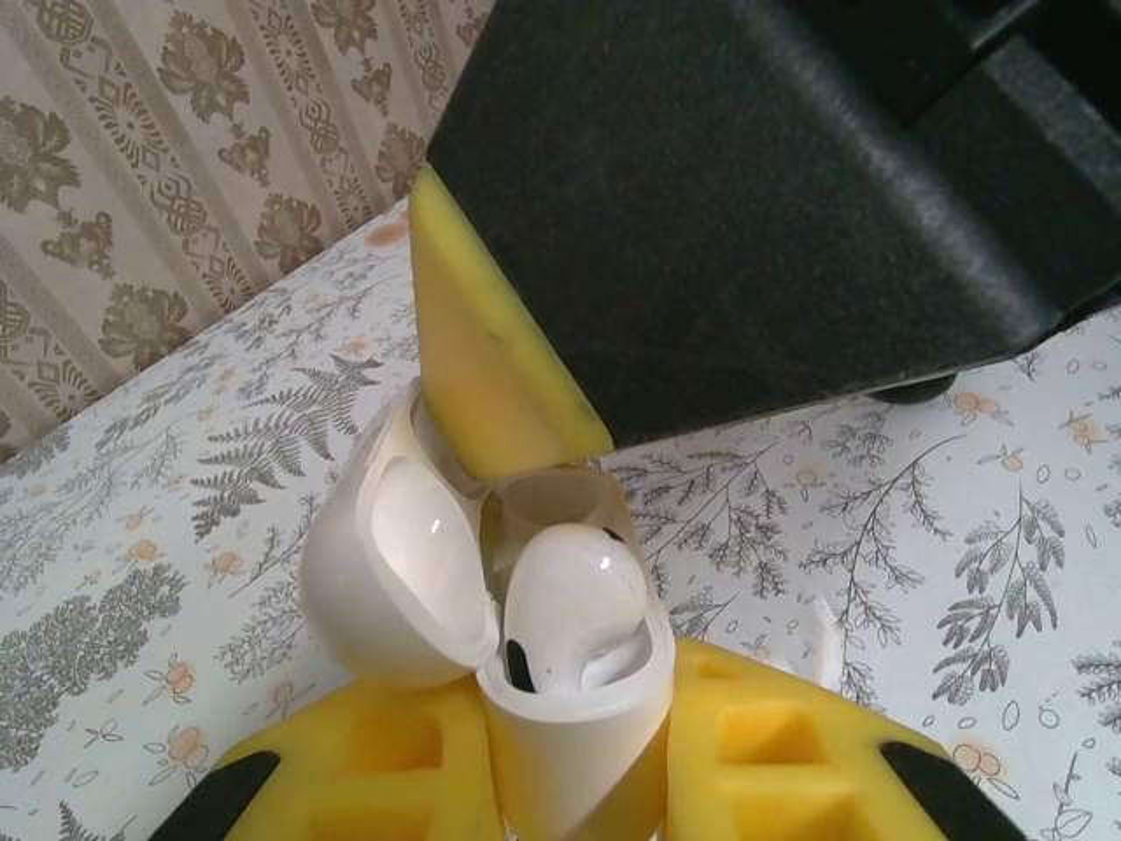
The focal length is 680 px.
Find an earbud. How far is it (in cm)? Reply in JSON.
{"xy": [578, 594], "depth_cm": 6.8}
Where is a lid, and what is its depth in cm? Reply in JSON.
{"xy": [394, 600], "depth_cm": 5.9}
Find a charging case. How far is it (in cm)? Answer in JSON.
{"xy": [414, 544], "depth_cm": 6.7}
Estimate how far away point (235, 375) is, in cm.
48.1
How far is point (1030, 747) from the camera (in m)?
0.224
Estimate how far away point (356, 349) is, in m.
0.476
